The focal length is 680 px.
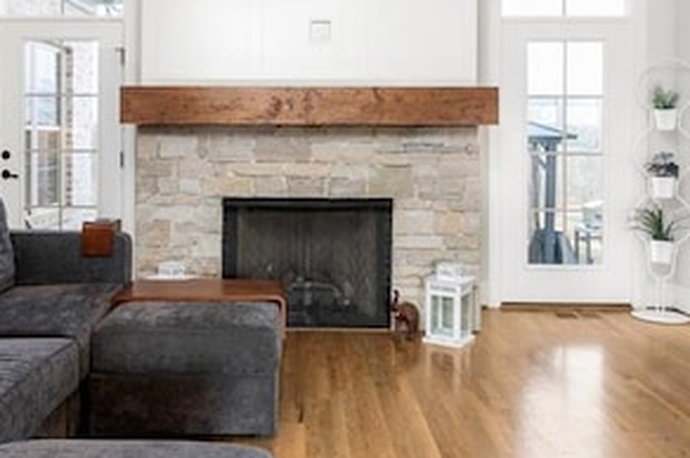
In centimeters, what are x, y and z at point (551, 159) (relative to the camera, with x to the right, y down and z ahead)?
(138, -50, 468)

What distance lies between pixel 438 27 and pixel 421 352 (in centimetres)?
190

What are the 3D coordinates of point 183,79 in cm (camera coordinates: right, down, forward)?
(-100, -93, 402)

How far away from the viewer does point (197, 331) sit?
2577 millimetres

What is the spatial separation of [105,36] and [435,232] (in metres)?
2.62

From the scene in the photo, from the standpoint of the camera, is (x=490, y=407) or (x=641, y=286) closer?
(x=490, y=407)

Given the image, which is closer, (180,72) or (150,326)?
(150,326)

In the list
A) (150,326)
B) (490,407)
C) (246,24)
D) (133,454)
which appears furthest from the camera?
(246,24)

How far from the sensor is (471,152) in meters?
4.21

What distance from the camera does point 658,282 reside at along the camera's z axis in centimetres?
467

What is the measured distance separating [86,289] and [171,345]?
665 mm

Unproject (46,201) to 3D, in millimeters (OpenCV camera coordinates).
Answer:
(-2139, -204, 4702)

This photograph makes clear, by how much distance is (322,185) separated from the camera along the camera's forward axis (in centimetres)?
419

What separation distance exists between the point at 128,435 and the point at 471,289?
216 cm

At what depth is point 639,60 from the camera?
4593 mm

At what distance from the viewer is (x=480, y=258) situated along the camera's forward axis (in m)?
4.58

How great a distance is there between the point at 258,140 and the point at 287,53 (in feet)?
1.86

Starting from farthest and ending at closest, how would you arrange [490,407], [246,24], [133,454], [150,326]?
[246,24] → [490,407] → [150,326] → [133,454]

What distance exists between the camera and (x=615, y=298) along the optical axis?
189 inches

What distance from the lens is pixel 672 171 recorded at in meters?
4.36

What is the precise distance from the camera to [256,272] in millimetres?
4261

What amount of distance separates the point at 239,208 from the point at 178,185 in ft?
1.34

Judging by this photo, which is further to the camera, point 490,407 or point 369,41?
point 369,41
